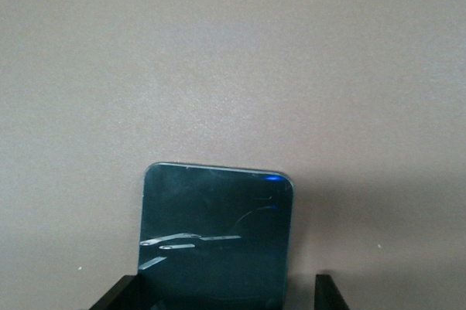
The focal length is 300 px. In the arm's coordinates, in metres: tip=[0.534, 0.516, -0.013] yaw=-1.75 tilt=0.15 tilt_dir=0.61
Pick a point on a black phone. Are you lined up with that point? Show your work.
Black phone: pixel (217, 242)
Spot straight below the gripper: (229, 281)
Offset right in the picture ≈ -0.003 m
Offset up in the picture ≈ 0.027 m
Picture right, in the arm's axes = (cos(yaw), sin(yaw)) = (cos(-1.75), sin(-1.75)) = (-0.178, -0.984)
Picture up, in the arm's axes = (-sin(yaw), cos(yaw)) = (0.984, -0.178)
Move = offset right * picture right + offset up * picture up = -0.003 * (-0.178, -0.984) + 0.027 * (0.984, -0.178) = (0.027, -0.002) m
Target = tip + move = (0.534, 0.516) + (0.027, -0.002) = (0.561, 0.514) m
Length of the move = sqrt(0.027^2 + (-0.002)^2) = 0.027 m
Lined up (within 0.02 m)? 0.027 >= 0.02, so no
